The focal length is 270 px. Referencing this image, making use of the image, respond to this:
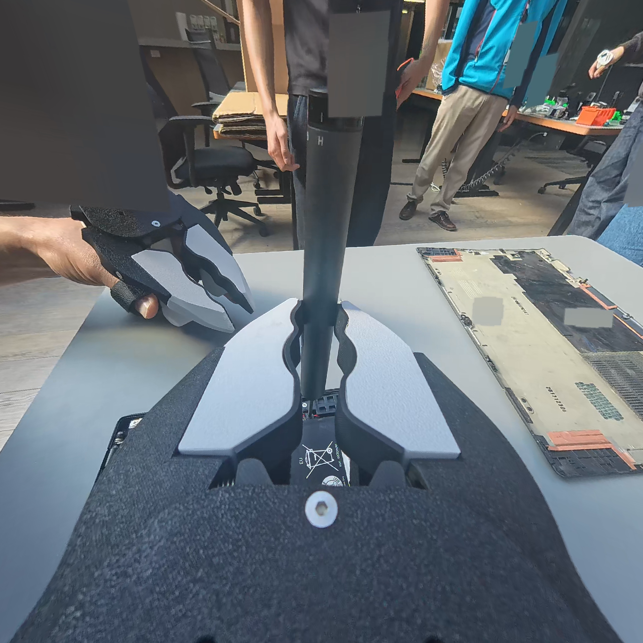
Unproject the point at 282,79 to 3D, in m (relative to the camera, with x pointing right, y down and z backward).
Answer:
(-0.235, -1.449, -1.613)

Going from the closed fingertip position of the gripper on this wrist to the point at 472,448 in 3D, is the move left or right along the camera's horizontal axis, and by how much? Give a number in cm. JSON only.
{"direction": "right", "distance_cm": 3.6}

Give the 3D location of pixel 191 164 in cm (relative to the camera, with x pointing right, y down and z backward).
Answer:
(-73.2, -88.7, -152.1)

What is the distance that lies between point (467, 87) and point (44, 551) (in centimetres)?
247.8

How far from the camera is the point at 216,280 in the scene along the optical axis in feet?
0.81

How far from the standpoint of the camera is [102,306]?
0.998 ft

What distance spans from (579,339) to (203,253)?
0.40 metres

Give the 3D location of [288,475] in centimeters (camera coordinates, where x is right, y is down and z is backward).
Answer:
(-2.2, 10.1, -17.7)

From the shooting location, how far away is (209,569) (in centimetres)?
4.2

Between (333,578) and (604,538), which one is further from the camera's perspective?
(604,538)

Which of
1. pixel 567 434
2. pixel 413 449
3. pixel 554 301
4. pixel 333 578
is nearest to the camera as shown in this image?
pixel 333 578

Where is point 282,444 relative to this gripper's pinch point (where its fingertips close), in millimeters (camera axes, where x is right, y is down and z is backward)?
(-10, 41, 73)

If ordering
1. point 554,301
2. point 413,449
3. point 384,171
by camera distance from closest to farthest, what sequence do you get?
point 413,449
point 554,301
point 384,171

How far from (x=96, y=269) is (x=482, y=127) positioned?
2.42 m

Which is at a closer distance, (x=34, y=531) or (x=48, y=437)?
(x=34, y=531)

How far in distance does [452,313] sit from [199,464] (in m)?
0.32

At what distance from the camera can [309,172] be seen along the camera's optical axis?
83mm

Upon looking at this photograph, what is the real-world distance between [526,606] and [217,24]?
20.380 ft

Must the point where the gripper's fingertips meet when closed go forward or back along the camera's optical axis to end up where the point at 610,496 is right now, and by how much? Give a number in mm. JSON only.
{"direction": "forward", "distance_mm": 42}

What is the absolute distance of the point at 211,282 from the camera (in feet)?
0.87

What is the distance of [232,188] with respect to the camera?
1.87m

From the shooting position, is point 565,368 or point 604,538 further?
point 565,368

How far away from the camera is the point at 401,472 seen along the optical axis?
0.193 feet

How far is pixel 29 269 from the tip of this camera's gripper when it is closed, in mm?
273

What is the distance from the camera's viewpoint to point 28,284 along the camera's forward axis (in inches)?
59.64

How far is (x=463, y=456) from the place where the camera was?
0.06m

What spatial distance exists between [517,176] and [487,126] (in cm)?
209.7
